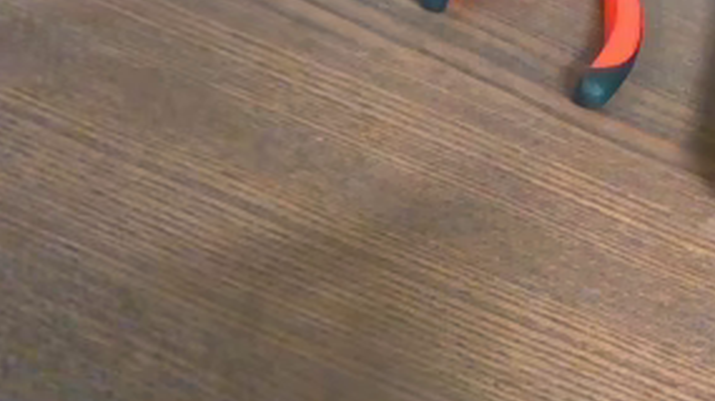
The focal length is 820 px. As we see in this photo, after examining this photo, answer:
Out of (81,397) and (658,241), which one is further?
(658,241)

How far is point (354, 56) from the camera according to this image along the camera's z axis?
0.260m

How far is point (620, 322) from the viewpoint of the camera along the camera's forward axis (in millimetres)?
218

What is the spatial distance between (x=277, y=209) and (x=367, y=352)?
0.047 metres

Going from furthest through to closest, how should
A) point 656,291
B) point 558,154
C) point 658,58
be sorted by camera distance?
point 658,58, point 558,154, point 656,291

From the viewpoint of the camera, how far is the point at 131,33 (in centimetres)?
25.7

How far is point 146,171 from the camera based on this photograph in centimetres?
23.3

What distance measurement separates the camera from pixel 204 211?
227mm

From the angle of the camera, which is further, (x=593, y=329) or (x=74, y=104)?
(x=74, y=104)

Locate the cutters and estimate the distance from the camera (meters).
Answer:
[620,18], 0.265 meters

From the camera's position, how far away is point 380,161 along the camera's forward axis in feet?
0.787

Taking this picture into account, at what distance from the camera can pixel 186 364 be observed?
8.07 inches

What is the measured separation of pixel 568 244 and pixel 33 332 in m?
0.138

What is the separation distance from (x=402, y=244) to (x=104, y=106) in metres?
0.092

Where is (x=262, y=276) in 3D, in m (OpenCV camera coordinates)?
(-0.023, 0.019, 0.218)

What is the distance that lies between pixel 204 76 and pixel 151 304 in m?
0.073

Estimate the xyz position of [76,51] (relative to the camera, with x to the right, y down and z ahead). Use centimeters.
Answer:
(-7.9, -4.3, 25.2)

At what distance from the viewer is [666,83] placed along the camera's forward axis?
0.266 m
